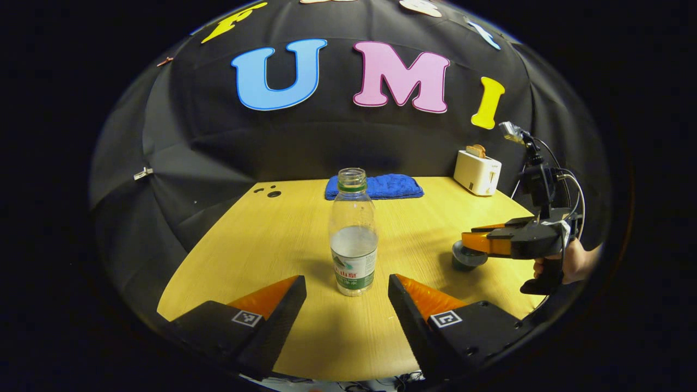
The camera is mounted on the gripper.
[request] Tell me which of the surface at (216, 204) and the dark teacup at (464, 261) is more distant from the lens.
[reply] the surface at (216, 204)
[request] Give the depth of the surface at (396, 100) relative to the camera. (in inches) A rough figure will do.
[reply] 20in
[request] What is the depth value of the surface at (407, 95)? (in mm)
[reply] 490mm
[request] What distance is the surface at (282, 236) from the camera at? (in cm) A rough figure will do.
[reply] 39cm
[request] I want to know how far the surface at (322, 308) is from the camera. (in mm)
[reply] 225mm
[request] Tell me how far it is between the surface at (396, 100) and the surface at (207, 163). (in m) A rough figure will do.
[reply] 0.76m
